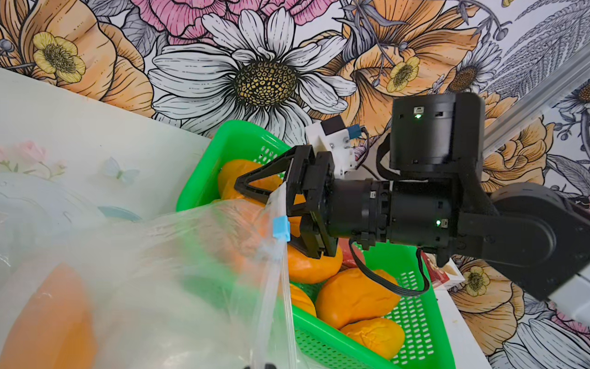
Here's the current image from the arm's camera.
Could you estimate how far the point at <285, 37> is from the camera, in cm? roughly 46.9 cm
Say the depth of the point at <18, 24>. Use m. roughly 0.342 m
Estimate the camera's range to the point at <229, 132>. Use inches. roughly 16.3 in
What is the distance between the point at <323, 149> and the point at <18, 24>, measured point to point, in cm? roughly 38.2 cm
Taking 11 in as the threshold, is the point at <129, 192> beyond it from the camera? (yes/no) yes
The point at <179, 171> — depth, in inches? roughly 17.3 in
